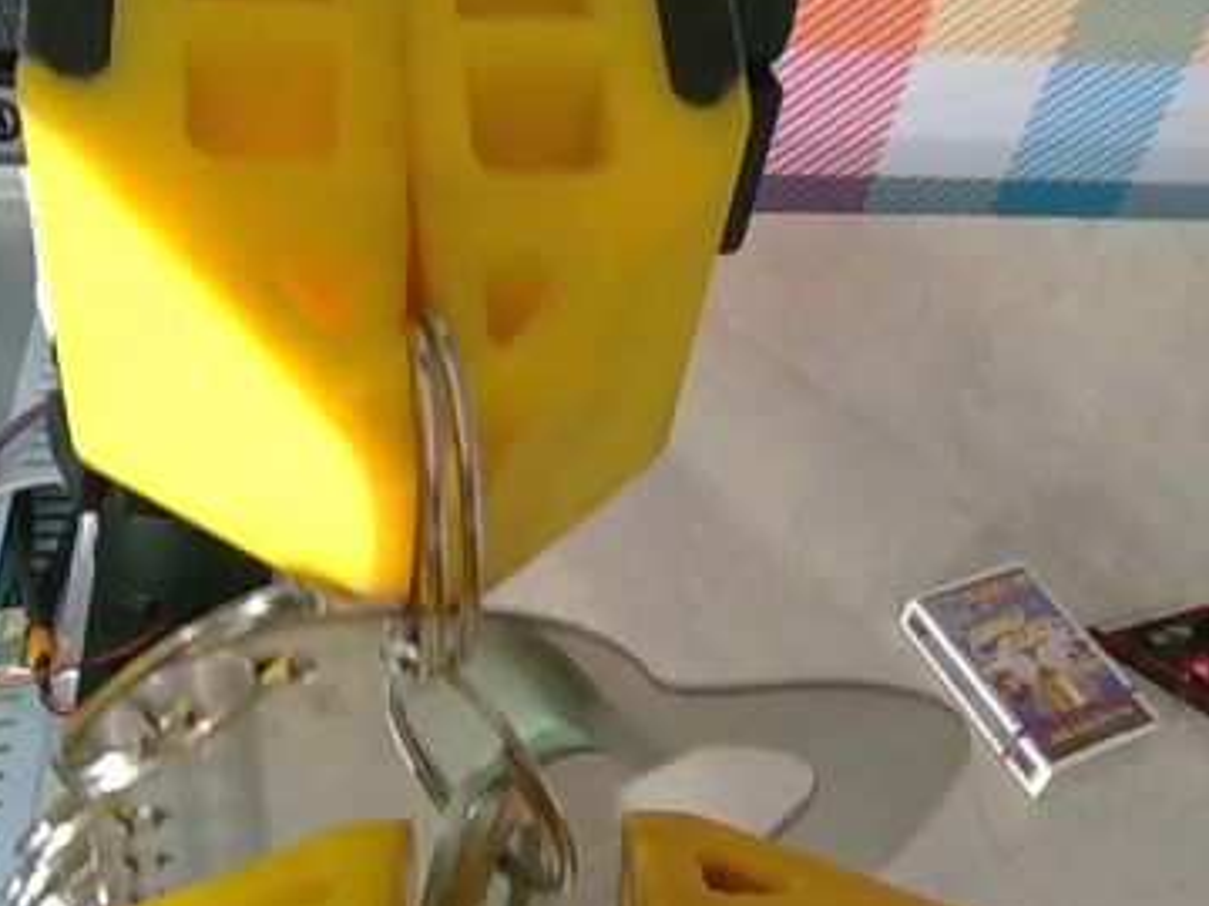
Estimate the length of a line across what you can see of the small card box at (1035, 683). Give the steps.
Real span ≈ 8.5 cm
Edges: (958, 580), (1091, 757)
Span in the image = √((1091 − 958)² + (757 − 580)²) = 221 px
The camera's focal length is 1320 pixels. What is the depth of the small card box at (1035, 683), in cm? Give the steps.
Depth = focal length × real span / span in the image = 1320 × 8.5 / 221 = 50.8 cm
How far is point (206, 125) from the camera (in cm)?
8.9
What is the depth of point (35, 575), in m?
0.534
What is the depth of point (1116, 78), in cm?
79.5
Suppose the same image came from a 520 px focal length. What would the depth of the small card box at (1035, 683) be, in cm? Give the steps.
Depth = focal length × real span / span in the image = 520 × 8.5 / 221 = 20.0 cm
